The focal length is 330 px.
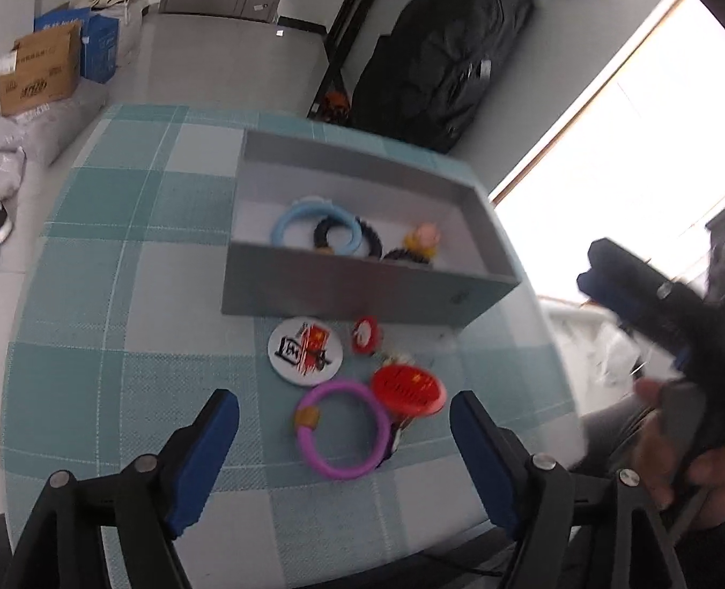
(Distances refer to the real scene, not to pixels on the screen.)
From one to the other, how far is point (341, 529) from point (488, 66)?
0.606 meters

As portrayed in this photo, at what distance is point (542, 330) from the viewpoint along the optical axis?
11.60 inches

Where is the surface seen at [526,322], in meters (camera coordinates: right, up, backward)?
(0.158, -0.025, -0.288)

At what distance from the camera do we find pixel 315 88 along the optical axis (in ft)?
4.162

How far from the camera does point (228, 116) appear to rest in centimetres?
27.1

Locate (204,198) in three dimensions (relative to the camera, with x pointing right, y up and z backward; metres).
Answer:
(-0.111, 0.070, -0.209)

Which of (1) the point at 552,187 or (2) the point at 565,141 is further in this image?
(1) the point at 552,187

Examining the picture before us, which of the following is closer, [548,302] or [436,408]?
[436,408]

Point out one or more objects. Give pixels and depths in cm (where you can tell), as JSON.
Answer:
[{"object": "purple ring", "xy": [342, 430]}, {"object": "grey box", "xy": [342, 289], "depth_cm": 17.1}]

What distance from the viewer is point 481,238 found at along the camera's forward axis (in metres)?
0.239

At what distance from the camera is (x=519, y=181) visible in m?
0.478

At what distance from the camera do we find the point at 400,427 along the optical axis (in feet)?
0.538

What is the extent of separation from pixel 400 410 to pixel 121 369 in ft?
0.473

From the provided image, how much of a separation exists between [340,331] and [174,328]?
9.8cm

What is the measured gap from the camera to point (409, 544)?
144 mm

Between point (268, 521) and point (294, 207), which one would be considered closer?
point (268, 521)

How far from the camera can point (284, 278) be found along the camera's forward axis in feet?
0.506

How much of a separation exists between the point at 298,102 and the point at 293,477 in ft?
4.378
